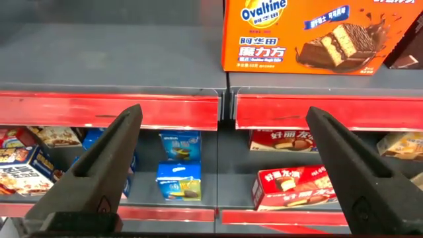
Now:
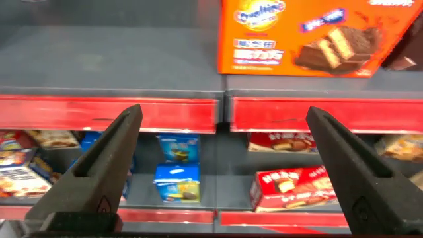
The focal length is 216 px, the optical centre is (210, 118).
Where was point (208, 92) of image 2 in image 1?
[210, 89]
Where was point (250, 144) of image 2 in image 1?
[252, 143]
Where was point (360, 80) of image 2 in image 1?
[363, 78]
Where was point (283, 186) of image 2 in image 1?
[285, 184]
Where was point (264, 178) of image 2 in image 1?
[266, 176]
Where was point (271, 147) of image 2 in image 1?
[273, 146]
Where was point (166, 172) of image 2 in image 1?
[168, 170]
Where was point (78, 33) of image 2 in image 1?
[81, 31]
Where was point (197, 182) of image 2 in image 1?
[199, 181]
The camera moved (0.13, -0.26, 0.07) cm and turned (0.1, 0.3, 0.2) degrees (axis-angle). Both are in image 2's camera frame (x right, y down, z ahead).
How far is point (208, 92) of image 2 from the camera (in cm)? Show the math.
Same point in image 1: (210, 89)
Lens distortion: small
Corrected for the turn = (210, 89) rotated by (-0.1, -0.3, -0.2) degrees = (209, 89)
Parallax in y = 89 − 92 = -3 px, too small to triangulate
Estimated depth ≈ 23.7 cm
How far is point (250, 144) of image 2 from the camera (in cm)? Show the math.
Same point in image 1: (252, 143)
Lens distortion: small
Corrected for the turn = (252, 143) rotated by (-0.1, -0.3, -0.2) degrees = (251, 143)
Parallax in x = 251 − 250 = 1 px, too small to triangulate
Estimated depth ≈ 63.2 cm
